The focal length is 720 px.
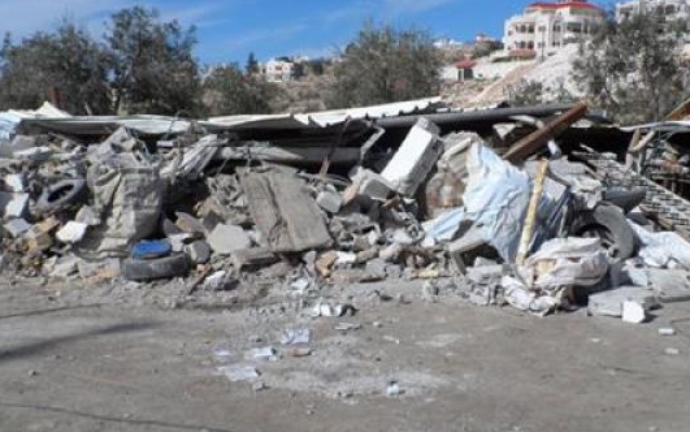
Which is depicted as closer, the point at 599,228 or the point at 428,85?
the point at 599,228

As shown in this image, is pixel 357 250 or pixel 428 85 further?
pixel 428 85

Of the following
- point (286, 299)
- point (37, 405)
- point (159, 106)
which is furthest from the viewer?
point (159, 106)

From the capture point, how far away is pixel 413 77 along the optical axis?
1042 inches

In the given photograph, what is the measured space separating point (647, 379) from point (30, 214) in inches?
302

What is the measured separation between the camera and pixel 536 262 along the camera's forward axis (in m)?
7.45

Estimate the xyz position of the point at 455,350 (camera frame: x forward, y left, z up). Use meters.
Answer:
(6.09, -0.93, -1.13)

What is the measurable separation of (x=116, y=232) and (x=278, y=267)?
2089mm

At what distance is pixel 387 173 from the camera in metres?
9.88

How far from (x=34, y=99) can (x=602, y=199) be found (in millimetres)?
19712

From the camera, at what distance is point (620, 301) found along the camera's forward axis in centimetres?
711

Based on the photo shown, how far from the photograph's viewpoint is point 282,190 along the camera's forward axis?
945 centimetres

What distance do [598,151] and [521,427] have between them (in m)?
9.50

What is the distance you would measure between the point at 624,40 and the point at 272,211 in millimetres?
15000

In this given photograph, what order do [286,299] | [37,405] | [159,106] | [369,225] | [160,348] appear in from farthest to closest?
[159,106] > [369,225] > [286,299] > [160,348] > [37,405]

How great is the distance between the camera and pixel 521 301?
724 cm

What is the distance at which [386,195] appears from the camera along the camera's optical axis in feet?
31.6

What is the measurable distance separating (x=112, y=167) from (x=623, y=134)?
28.0ft

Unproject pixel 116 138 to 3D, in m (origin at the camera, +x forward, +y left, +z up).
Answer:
(10.76, 3.40, 1.15)

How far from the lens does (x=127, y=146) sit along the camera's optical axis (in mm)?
10637

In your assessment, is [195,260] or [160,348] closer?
[160,348]

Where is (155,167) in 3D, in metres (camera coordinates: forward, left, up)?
(9.39, 2.46, 0.64)

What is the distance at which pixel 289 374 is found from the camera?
550cm
